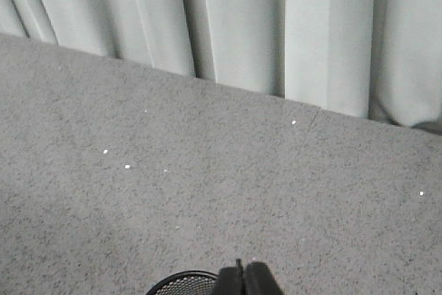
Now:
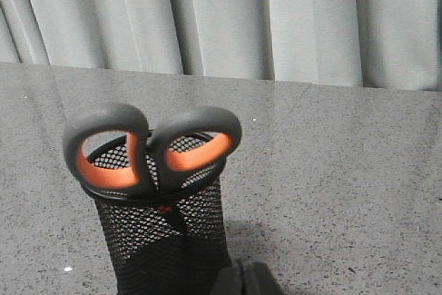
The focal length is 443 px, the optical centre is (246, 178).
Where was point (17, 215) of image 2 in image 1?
[64, 279]
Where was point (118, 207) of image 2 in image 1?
out of view
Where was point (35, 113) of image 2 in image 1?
[56, 129]
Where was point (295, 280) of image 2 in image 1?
out of view
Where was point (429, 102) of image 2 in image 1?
[427, 151]
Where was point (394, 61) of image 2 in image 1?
[402, 93]
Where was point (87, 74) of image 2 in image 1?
[99, 68]
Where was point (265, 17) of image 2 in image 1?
[280, 35]
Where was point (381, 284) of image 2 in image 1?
out of view
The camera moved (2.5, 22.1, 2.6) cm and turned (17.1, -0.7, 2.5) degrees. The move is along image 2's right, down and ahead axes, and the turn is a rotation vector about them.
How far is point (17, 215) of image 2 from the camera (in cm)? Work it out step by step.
Match in image 1: (64, 279)
Lens distortion: small
Without the rotation = (64, 279) rotated by (-17.1, 0.7, -2.5) degrees = (56, 441)
Disparity in y = 441 - 215 = 226 px
Pixels from centre = 441 - 178 = 263 px
Depth = (focal length · move down - pixels from centre · move ahead) / disparity = (443 · 22.1 - 263 · 2.6) / 226 = (9790.3 - 683.8) / 226 = 9106.5 / 226 = 40.3 cm
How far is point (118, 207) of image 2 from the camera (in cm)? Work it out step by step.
Match in image 1: out of view, so can't triangulate
Depth by eye ≈ 24.8 cm
